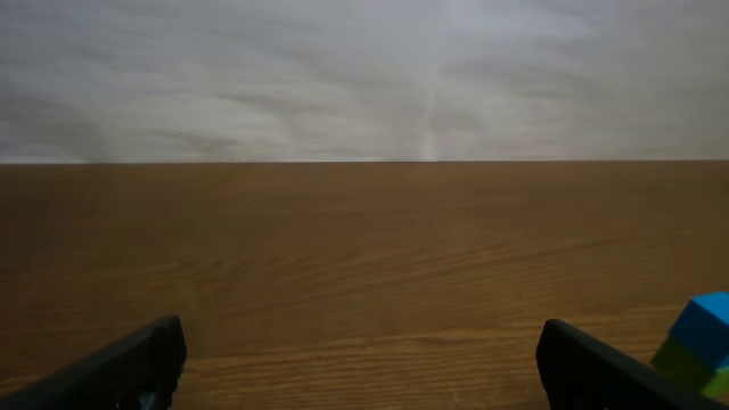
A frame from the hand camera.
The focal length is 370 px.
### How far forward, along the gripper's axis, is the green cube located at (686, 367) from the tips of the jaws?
Something like 9.6 centimeters.

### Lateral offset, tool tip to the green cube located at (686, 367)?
Approximately 19.3 centimeters right.

